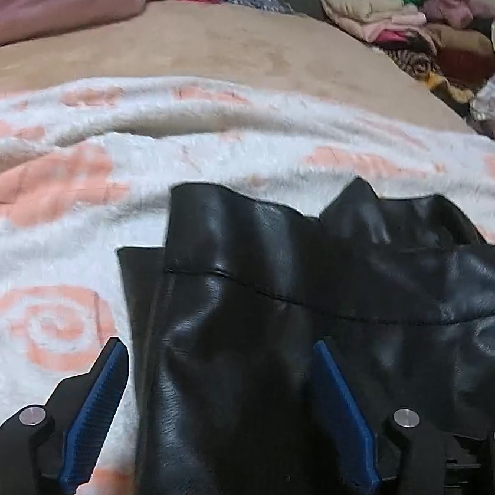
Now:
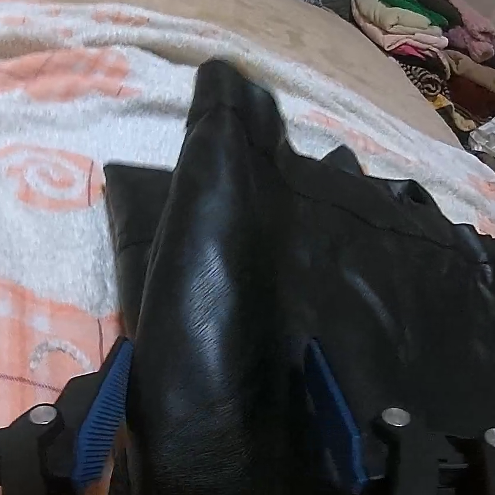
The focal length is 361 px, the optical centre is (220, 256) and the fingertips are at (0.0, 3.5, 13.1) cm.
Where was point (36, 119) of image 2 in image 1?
[27, 253]
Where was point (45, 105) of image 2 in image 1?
[33, 231]
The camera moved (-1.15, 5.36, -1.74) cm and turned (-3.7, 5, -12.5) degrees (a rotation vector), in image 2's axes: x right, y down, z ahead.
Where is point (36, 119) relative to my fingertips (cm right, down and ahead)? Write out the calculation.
In image 1: (27, 253)
Lens distortion: too large to triangulate
Estimated depth ≈ 22.3 cm
Right of the camera ≈ -13.2 cm
Down from the camera ≈ -9.9 cm
Offset = (right, down, depth) − fingertips = (-13.2, -9.9, 22.3) − (0.0, 3.5, 13.1) = (-13.2, -13.4, 9.2) cm
Between the fingers? no
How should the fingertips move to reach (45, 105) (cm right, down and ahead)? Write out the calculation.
In image 1: (33, 231)
Lens distortion: too large to triangulate
Estimated depth ≈ 23.4 cm
Right of the camera ≈ -13.3 cm
Down from the camera ≈ -11.5 cm
Offset = (right, down, depth) − fingertips = (-13.3, -11.5, 23.4) − (0.0, 3.5, 13.1) = (-13.3, -15.0, 10.3) cm
Between the fingers? no
